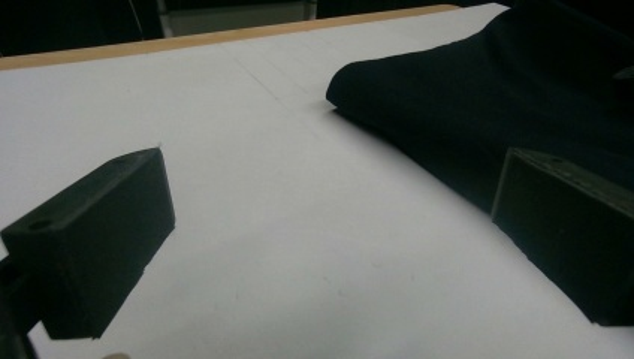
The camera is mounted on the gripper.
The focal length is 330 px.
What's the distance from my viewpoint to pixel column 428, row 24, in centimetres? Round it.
49 centimetres
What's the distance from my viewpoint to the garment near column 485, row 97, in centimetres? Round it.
27 centimetres
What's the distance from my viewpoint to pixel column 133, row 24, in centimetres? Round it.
138 centimetres
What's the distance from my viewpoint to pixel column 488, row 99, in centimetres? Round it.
27 centimetres
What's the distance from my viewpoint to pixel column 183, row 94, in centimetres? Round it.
28 centimetres
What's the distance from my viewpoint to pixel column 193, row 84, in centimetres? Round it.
30 centimetres
